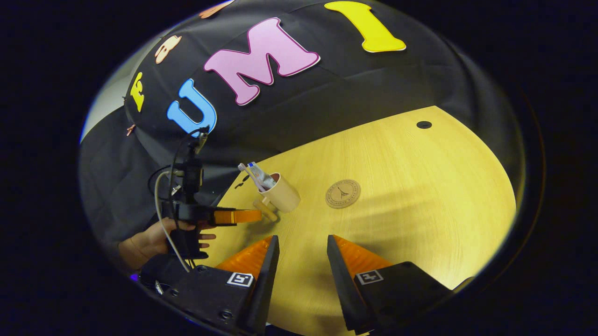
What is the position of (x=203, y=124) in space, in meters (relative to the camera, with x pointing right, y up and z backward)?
(-0.479, 0.272, -0.614)

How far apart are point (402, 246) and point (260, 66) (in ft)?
2.151

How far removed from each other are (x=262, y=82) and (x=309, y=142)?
13.75 inches

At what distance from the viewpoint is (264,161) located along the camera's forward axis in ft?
2.536

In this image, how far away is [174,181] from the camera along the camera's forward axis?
89.7 cm

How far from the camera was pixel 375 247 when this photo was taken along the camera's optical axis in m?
0.193

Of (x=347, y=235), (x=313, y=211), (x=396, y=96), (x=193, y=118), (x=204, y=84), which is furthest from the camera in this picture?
(x=193, y=118)

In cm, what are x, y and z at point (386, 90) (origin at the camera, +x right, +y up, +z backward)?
(30.2, 32.1, -38.3)

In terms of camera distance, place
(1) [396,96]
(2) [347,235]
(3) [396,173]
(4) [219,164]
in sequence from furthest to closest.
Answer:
(4) [219,164] > (1) [396,96] > (3) [396,173] > (2) [347,235]

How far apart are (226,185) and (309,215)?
85.7 cm

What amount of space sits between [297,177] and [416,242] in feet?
1.309

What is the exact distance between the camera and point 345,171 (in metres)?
0.385

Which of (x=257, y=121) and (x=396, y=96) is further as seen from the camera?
(x=257, y=121)

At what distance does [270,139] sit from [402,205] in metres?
0.598

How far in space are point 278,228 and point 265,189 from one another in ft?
0.389

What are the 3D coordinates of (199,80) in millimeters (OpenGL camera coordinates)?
(-425, 448, -414)

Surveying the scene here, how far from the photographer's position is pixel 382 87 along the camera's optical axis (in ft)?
1.231

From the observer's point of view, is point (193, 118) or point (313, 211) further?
point (193, 118)

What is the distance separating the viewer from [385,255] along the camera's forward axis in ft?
0.564

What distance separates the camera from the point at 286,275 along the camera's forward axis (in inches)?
9.15

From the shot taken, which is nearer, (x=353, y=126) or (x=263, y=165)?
(x=353, y=126)

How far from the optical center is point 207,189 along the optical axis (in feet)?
3.324

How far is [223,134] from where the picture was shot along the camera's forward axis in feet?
2.153
